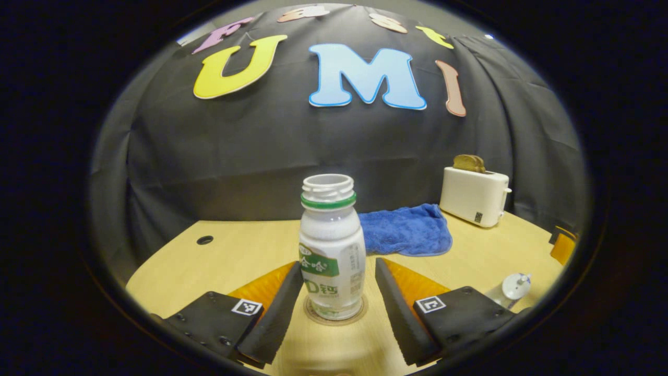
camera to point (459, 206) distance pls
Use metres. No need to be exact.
0.43
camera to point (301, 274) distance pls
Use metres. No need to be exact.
0.14
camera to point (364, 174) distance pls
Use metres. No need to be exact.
0.48
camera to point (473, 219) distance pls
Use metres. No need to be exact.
0.37
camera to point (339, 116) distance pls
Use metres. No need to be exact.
0.42
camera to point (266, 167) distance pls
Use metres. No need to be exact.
0.44
